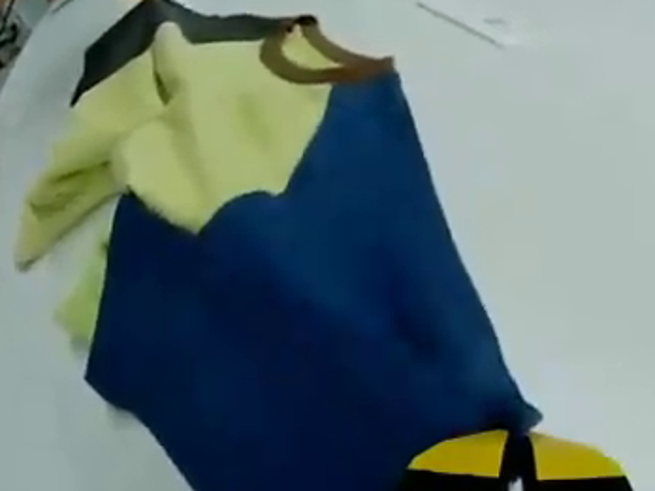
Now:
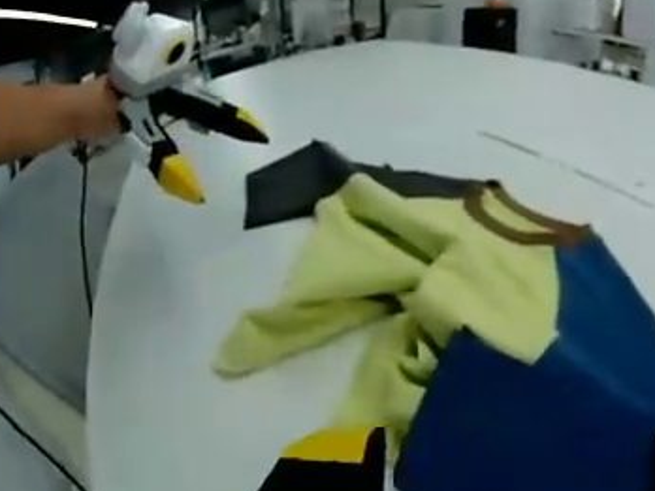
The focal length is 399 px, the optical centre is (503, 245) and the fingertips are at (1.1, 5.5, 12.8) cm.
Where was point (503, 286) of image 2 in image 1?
[223, 137]
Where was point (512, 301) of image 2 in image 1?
[227, 155]
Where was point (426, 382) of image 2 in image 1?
[107, 260]
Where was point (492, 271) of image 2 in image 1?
[221, 119]
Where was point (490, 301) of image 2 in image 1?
[185, 157]
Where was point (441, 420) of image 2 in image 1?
[124, 309]
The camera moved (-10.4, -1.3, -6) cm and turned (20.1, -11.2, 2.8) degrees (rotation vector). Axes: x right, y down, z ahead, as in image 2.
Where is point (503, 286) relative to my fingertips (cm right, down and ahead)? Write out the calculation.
In image 1: (223, 137)
Lens distortion: too large to triangulate
Estimated depth ≈ 23.3 cm
Right of the camera = (x - centre x) * depth / focal length = (503 - 503) * 23.3 / 399 = 0.0 cm
Down from the camera = (y - centre y) * depth / focal length = (286 - 245) * 23.3 / 399 = 2.4 cm
Offset = (right, down, depth) - fingertips = (0.0, 2.4, 23.3) - (1.1, 5.5, 12.8) = (-1.1, -3.1, 10.5) cm
Between the fingers? no
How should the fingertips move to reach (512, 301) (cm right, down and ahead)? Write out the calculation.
In image 1: (227, 155)
Lens distortion: too large to triangulate
Estimated depth ≈ 22.4 cm
Right of the camera = (x - centre x) * depth / focal length = (512 - 503) * 22.4 / 399 = 0.5 cm
Down from the camera = (y - centre y) * depth / focal length = (301 - 245) * 22.4 / 399 = 3.1 cm
Offset = (right, down, depth) - fingertips = (0.5, 3.1, 22.4) - (1.1, 5.5, 12.8) = (-0.6, -2.4, 9.6) cm
Between the fingers? no
